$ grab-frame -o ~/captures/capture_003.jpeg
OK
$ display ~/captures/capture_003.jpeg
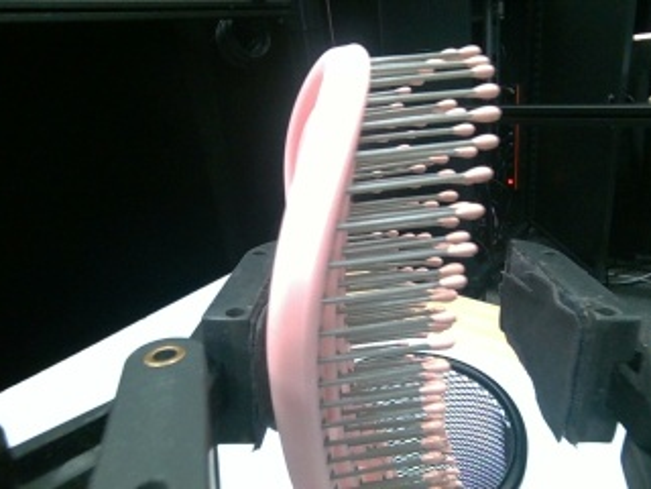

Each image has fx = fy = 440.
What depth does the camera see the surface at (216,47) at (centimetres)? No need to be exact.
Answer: About 115 cm.
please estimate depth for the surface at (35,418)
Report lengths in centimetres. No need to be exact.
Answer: About 36 cm.
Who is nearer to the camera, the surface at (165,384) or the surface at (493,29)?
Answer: The surface at (165,384).
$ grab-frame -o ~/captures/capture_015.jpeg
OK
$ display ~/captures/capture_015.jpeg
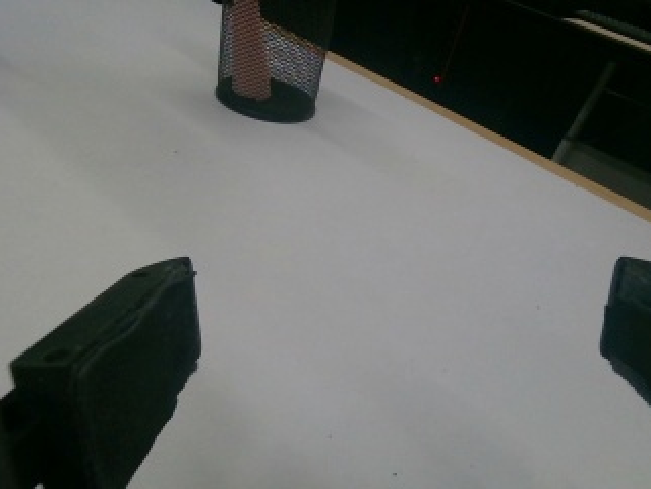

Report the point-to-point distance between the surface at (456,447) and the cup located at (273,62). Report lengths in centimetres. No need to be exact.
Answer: About 28 cm.
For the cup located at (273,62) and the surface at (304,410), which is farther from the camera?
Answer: The cup located at (273,62).
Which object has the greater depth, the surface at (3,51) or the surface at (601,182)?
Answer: The surface at (601,182).
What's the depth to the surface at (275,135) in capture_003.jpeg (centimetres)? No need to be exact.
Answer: About 133 cm.
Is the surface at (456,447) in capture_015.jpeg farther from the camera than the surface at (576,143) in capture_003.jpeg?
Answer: No.
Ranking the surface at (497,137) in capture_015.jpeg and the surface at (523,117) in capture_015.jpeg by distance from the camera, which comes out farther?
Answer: The surface at (523,117) in capture_015.jpeg.
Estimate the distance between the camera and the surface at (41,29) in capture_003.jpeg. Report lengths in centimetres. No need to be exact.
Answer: About 90 cm.
